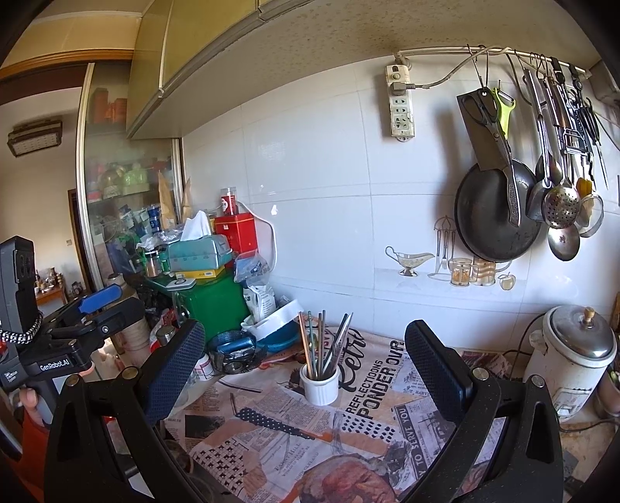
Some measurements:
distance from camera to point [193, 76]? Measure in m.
The camera is 0.439 m from point [193, 76].
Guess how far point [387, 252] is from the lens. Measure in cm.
Around 60.5 cm.
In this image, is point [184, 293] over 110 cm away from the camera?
no
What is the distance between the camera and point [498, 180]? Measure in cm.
About 33.6 cm from the camera.
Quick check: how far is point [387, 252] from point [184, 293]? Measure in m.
Estimated: 0.584 m.
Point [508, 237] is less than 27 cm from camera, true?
no
